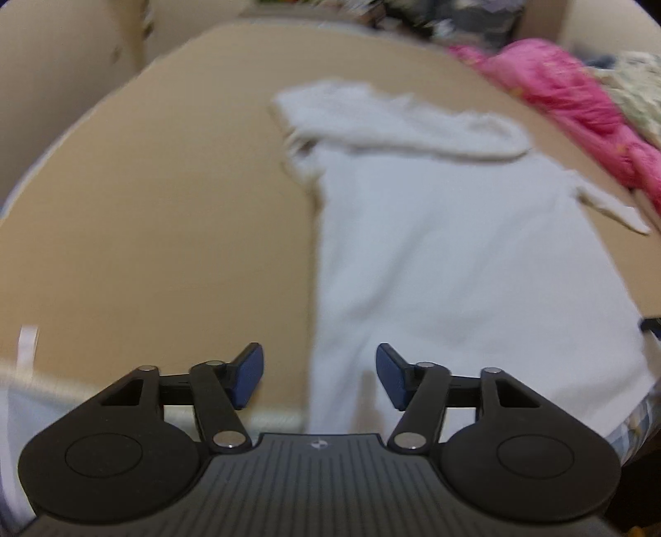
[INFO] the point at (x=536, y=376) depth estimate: 187 millimetres
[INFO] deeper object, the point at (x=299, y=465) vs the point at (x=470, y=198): The point at (x=470, y=198)
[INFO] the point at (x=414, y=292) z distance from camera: 219 millimetres
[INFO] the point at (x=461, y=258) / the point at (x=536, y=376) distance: 120 millimetres
